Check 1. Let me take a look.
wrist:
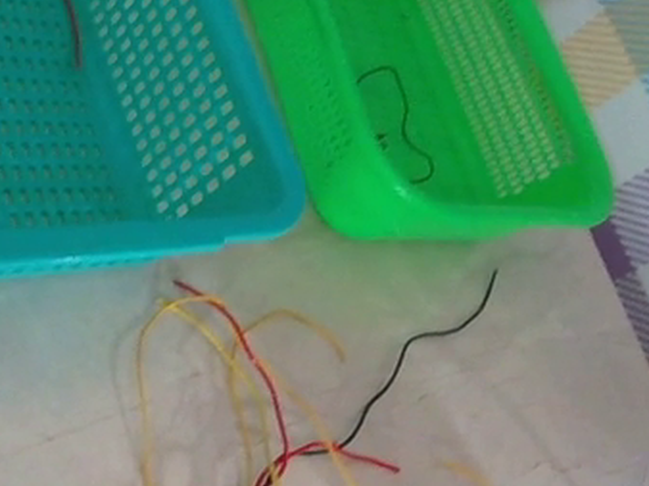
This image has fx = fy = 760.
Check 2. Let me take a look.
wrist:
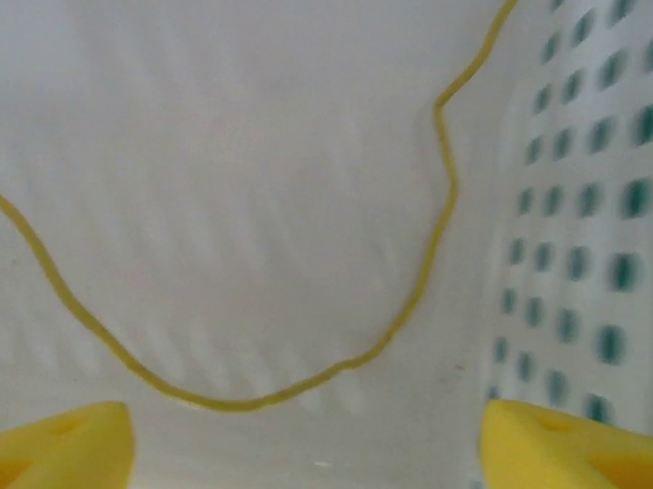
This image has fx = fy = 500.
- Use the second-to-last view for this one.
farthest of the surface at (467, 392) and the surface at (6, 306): The surface at (467, 392).
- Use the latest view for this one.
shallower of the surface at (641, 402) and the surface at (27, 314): The surface at (641, 402).
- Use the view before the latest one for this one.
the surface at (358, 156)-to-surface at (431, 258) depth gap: 0.125 metres.
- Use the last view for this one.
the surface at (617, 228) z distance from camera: 0.106 metres.
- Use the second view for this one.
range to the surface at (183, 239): 0.166 metres.
